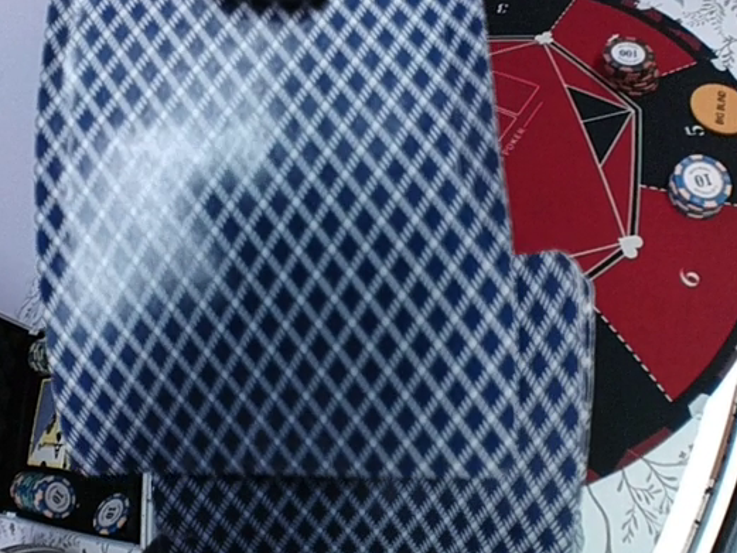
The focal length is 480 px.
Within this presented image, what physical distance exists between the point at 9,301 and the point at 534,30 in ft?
2.24

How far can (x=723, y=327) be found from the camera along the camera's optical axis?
0.754 feet

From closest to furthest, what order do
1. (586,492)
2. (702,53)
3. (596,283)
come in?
(586,492), (596,283), (702,53)

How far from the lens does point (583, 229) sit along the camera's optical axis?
0.29 metres

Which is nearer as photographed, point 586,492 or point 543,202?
point 586,492

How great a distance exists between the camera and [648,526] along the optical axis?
0.21 m

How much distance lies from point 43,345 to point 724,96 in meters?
0.63

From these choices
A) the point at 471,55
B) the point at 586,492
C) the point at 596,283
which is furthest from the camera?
the point at 596,283

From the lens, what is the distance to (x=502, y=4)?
402 mm

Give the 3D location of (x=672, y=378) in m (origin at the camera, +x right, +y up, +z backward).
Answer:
(0.172, -0.058, -0.233)

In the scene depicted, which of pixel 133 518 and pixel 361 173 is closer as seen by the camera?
pixel 361 173

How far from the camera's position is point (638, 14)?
33.8cm

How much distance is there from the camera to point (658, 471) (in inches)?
8.56

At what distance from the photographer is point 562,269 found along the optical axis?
0.185ft

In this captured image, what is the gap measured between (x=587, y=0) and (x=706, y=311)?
0.994 feet

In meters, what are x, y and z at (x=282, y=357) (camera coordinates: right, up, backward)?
(-0.011, -0.010, -0.060)

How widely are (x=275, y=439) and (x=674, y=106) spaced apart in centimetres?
36.4

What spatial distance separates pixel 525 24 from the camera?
0.38 m

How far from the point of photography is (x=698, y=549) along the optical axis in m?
0.19

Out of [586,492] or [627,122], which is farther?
[627,122]

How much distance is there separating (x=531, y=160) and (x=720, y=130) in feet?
0.48

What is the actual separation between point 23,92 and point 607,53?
0.63m

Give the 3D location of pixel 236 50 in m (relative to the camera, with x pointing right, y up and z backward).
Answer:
(-0.016, 0.028, -0.054)
